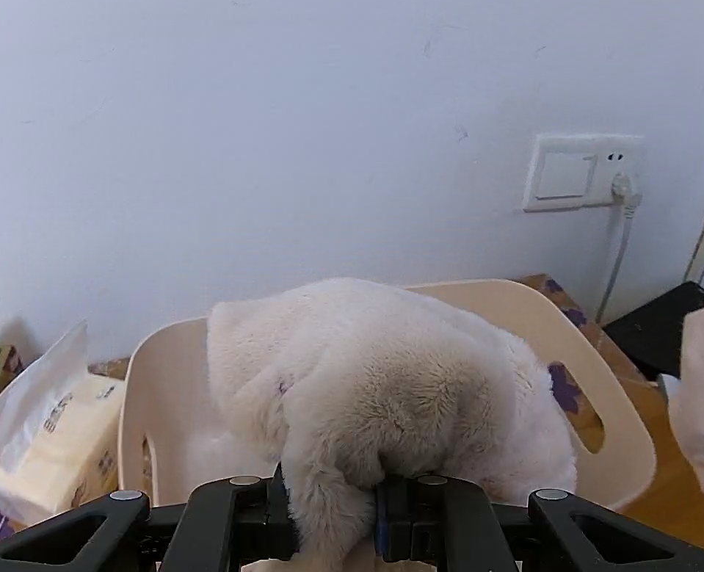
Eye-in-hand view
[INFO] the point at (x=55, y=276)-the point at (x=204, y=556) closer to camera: point at (x=204, y=556)
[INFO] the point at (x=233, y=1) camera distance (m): 0.356
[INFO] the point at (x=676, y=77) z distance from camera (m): 0.555
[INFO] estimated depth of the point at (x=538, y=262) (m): 0.634
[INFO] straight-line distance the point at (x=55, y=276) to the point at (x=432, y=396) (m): 0.416
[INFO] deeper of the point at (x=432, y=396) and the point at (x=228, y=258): point at (x=228, y=258)
